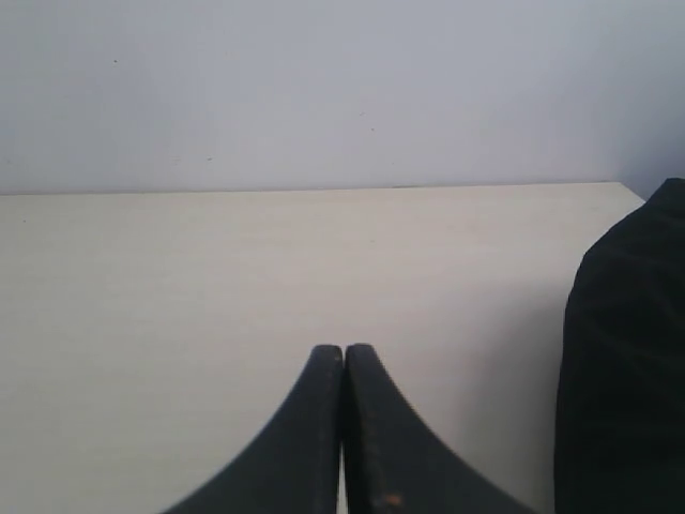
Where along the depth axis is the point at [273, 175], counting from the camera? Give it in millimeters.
698 millimeters.
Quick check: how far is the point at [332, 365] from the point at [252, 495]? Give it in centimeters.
It's about 4.2 centimeters.
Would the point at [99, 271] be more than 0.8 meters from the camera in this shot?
Nope.
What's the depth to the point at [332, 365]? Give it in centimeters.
Around 10.4 centimeters.
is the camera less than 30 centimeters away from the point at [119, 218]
Nope.
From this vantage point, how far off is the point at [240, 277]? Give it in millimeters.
Estimated at 526 millimeters.
